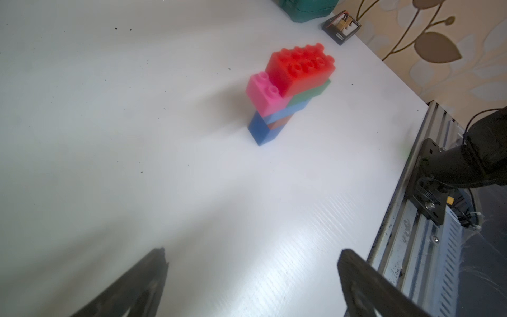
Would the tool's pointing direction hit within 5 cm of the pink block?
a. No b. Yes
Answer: a. No
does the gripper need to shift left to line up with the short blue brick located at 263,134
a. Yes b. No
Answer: b. No
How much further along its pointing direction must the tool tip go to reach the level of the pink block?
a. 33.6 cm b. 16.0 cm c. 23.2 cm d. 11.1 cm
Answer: d. 11.1 cm
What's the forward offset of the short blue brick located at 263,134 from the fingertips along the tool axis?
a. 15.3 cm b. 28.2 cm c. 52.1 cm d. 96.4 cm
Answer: a. 15.3 cm
